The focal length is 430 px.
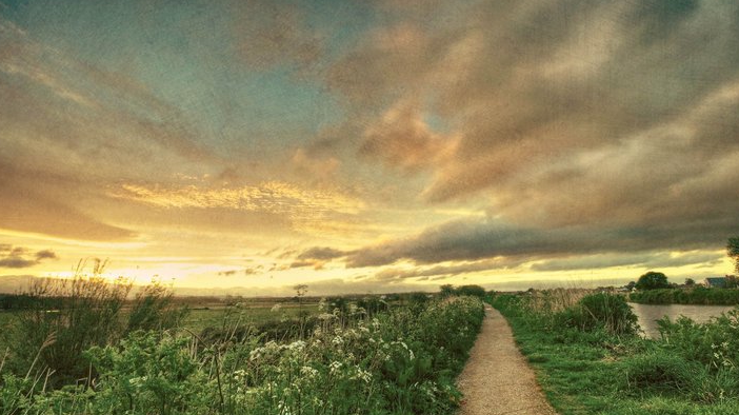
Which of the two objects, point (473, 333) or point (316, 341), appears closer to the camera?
point (316, 341)

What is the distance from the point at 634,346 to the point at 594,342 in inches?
74.2

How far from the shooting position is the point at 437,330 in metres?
13.1

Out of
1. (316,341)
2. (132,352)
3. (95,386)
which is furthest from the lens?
(316,341)

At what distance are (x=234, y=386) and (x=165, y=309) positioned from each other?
10.1 m

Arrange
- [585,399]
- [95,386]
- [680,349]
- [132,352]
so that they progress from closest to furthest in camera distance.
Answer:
[132,352]
[95,386]
[585,399]
[680,349]

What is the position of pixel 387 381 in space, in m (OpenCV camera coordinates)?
(0.33, 3.17, 7.77)

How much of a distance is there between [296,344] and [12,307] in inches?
376

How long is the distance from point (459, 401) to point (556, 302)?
13.3m

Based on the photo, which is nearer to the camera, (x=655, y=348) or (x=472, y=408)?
(x=472, y=408)

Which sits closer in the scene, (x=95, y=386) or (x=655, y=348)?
(x=95, y=386)

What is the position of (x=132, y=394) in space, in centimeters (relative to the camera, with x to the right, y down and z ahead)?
(-189, 149, 340)

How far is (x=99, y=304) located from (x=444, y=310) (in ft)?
42.8

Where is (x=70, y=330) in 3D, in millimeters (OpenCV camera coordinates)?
(-6945, 2860, 9914)

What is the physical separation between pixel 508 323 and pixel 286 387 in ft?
78.5

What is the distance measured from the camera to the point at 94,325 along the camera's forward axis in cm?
1024

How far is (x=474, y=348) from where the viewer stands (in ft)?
53.1

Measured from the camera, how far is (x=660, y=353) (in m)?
9.02

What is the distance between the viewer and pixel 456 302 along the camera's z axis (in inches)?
1126

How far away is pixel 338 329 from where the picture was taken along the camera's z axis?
7.14m

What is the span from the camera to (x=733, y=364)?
7938 mm

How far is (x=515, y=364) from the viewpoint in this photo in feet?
40.7

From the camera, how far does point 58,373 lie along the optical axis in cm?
957
